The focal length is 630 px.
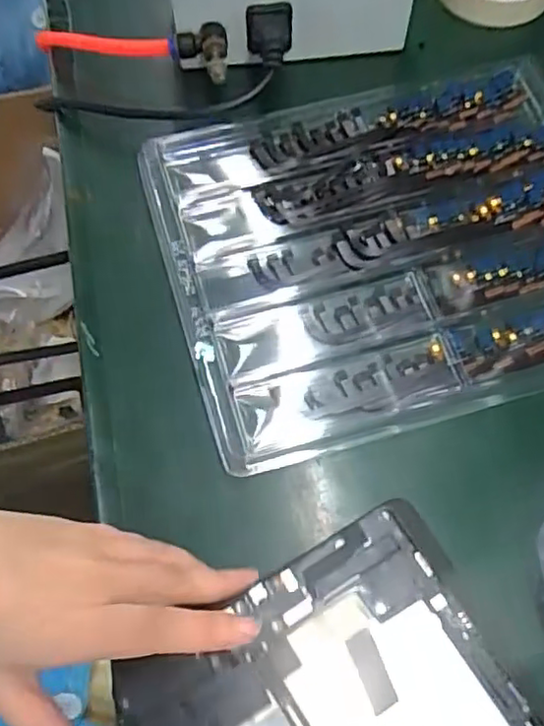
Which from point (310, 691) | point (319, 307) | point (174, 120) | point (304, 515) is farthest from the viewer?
point (174, 120)

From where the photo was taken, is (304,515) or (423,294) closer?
(304,515)

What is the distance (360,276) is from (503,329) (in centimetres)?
8.8

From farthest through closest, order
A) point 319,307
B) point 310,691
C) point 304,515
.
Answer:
point 319,307 → point 304,515 → point 310,691

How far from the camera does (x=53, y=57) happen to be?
1.565 feet

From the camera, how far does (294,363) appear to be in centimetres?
35.7

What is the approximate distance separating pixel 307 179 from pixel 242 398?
0.479 feet

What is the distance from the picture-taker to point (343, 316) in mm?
370

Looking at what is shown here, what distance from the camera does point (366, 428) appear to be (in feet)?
1.11

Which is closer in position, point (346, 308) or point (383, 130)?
point (346, 308)

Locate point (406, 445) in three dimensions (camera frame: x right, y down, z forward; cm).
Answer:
(7.3, 4.7, 34.1)

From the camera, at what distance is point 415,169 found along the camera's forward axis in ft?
1.33

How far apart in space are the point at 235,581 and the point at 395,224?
22.9cm

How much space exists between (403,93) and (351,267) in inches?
5.65

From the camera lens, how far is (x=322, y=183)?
0.40 m

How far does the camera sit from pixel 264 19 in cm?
41.8

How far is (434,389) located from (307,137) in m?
0.19

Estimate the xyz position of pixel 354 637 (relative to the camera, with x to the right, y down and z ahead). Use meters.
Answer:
(0.037, 0.124, 0.275)

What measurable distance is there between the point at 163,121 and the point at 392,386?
0.732ft

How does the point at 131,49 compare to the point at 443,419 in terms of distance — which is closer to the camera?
the point at 443,419

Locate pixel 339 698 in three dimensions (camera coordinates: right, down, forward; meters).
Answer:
(0.030, 0.148, 0.266)

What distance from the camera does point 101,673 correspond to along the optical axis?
1.361 feet

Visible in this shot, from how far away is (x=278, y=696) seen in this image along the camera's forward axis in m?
0.26
